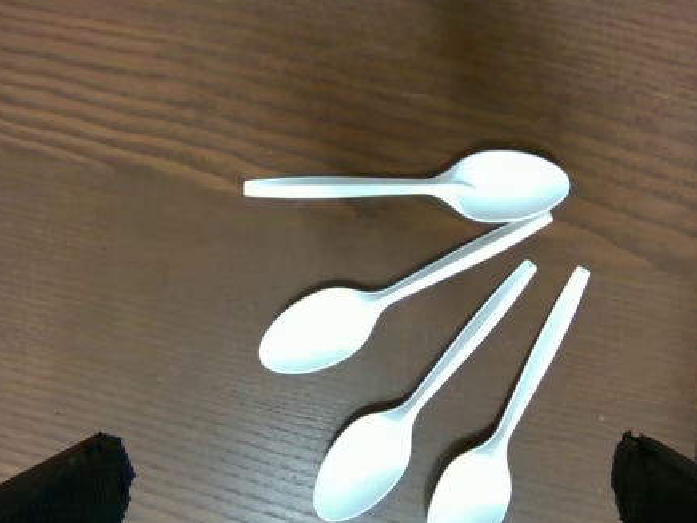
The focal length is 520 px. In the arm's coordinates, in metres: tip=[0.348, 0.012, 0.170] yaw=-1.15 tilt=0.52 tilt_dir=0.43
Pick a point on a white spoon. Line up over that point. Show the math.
White spoon: at (505, 184)
Going straight down, the gripper lands at: (363, 365)
Error right in the picture ≈ 0.073 m
Error up in the picture ≈ 0.094 m
Picture right, in the arm's axes = (cos(yaw), sin(yaw)) = (cos(-1.15), sin(-1.15)) = (0.408, -0.913)
Picture up, in the arm's axes = (-sin(yaw), cos(yaw)) = (0.913, 0.408)
Move = error right × picture right + error up × picture up = 0.073 × (0.408, -0.913) + 0.094 × (0.913, 0.408) = (0.116, -0.028) m
Goal = tip + move = (0.348, 0.012) + (0.116, -0.028) = (0.464, -0.016) m
Length of the move = √(0.116² + (-0.028)²) = 0.119 m
Lined up already (within 0.02 m)? 0.119 ≥ 0.02, so no
